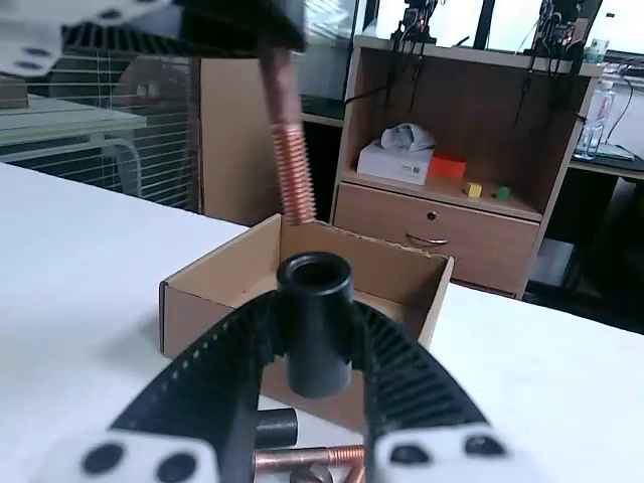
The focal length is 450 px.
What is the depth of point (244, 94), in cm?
123.0
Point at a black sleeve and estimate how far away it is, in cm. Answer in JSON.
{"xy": [317, 307], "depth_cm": 11.8}
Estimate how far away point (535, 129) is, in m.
1.24
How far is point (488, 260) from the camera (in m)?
1.14
